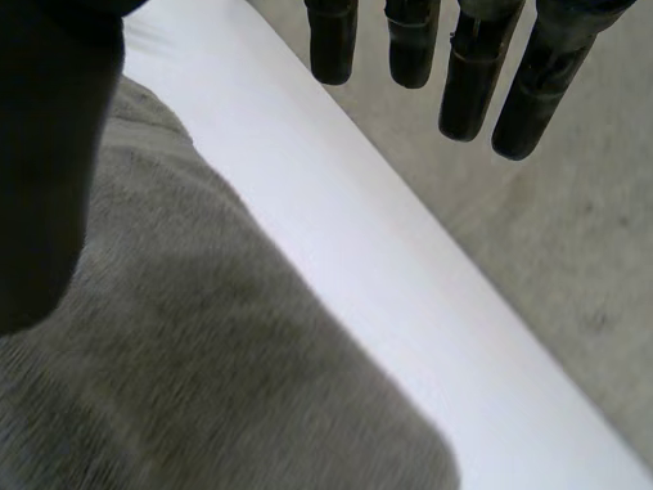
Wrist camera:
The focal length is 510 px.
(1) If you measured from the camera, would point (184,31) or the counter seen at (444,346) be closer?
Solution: Closer: the counter seen at (444,346)
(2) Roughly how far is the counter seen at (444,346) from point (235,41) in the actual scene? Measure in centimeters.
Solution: Roughly 47.6 cm in a straight line.
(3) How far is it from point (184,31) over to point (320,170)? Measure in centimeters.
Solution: Around 22.4 cm.
